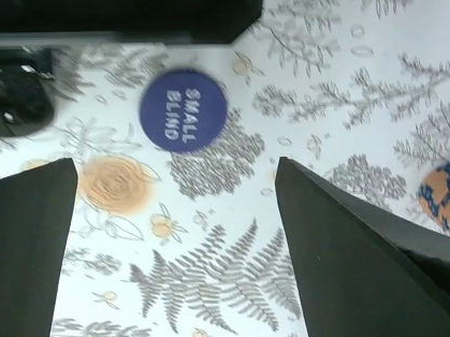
1. How far should I advance the hand so its fingertips are level with the round blue button at (184, 108)?
6.7 cm
2. Is the gripper's aim off the round blue button at (184, 108) by no more than 3 cm?
No
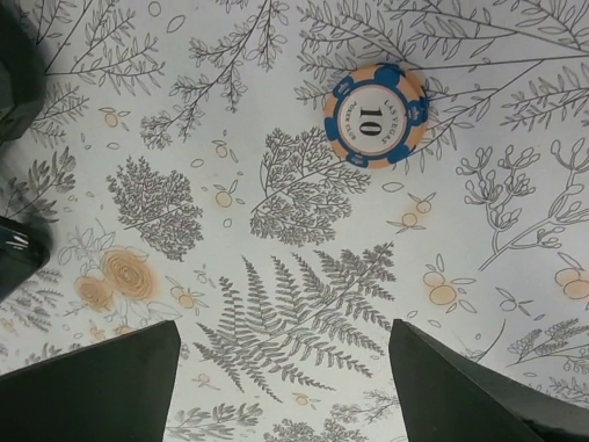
3. How far should I advance the hand so its fingertips are level with the patterned cloth at (189, 182)?
11.3 cm
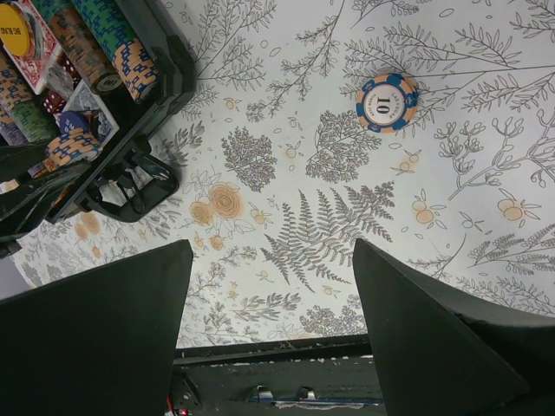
4. How far should I advance the hand so its fingertips are level with the patterned cloth at (288, 181)?
13.7 cm
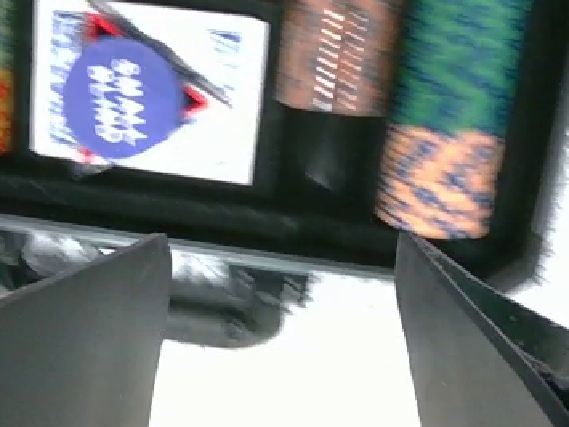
5. How far should I advance the hand so its fingertips are level with the round blue button at (124, 90)?
9.5 cm
